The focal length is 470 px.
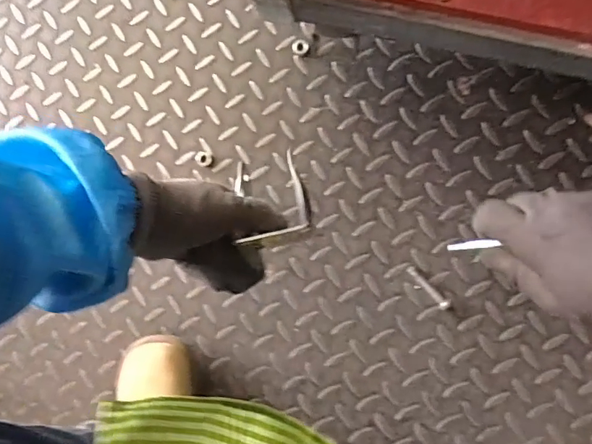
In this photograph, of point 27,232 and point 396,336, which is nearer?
point 27,232

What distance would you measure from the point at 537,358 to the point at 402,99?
0.332 metres

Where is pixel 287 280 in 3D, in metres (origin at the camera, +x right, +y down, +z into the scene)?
(-0.010, 0.071, 0.566)

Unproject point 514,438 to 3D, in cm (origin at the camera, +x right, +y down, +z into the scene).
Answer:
(24.7, 24.5, 53.5)

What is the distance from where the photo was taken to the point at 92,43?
59.0 centimetres

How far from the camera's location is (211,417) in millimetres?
350

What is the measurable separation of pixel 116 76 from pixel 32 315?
32.4 centimetres

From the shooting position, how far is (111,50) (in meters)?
0.588

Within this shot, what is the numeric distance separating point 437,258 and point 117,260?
0.376m

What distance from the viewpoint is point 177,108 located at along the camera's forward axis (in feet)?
1.902

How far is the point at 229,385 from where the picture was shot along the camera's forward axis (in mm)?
582

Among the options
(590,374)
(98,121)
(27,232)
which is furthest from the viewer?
(98,121)

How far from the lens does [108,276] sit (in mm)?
281

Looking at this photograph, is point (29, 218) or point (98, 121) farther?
point (98, 121)

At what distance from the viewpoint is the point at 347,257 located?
557mm

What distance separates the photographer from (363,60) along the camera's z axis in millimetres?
551

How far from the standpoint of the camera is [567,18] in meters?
0.364

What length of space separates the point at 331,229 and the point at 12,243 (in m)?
0.374

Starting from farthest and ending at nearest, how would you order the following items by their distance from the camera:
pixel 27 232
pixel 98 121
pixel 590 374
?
pixel 98 121, pixel 590 374, pixel 27 232

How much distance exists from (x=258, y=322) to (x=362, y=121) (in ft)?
0.891

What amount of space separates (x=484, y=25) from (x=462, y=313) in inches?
12.02

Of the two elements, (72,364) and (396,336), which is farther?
(72,364)

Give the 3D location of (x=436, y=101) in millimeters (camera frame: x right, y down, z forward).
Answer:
(162, -139, 545)
